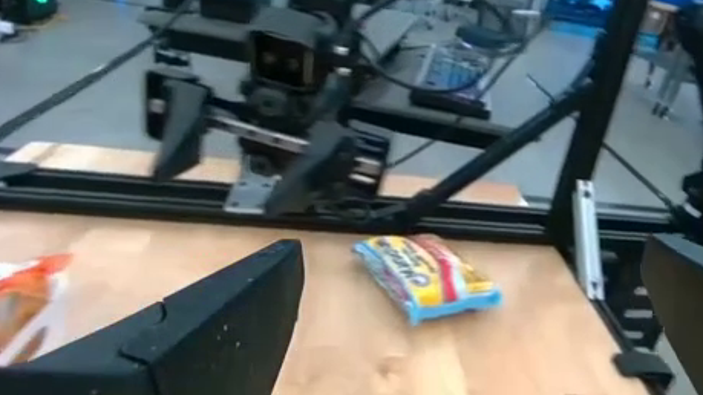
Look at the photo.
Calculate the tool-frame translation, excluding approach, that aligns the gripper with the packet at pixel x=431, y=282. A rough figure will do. 0 centimetres left; 23 centimetres down
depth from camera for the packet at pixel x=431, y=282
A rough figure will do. 51 centimetres
